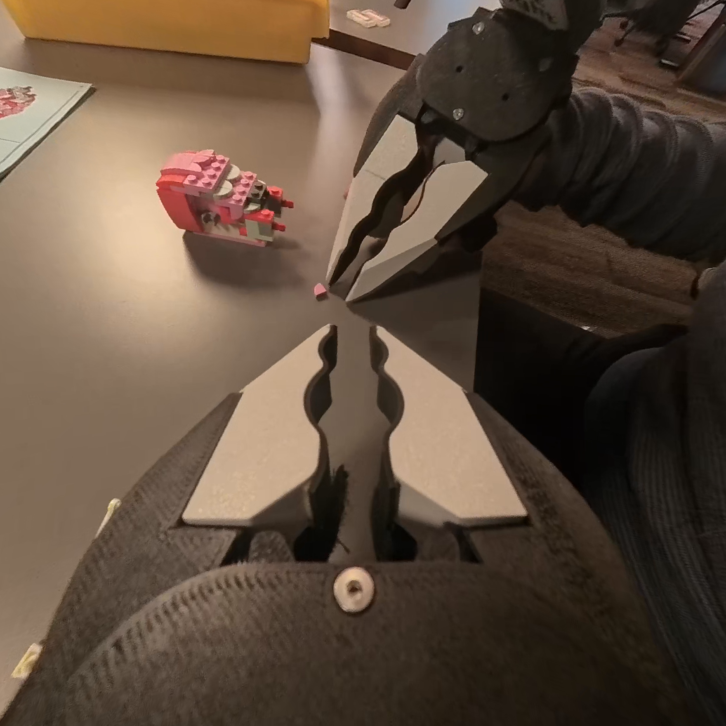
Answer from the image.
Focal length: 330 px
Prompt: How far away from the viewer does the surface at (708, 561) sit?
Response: ~168 millimetres.

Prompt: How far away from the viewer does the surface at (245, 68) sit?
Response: ~350 millimetres.

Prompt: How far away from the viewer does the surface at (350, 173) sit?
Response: ~289 millimetres.

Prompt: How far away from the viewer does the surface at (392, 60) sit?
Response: ~431 millimetres.

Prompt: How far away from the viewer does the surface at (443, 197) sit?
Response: ~183 millimetres.

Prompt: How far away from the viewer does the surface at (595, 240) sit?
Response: ~1469 millimetres.

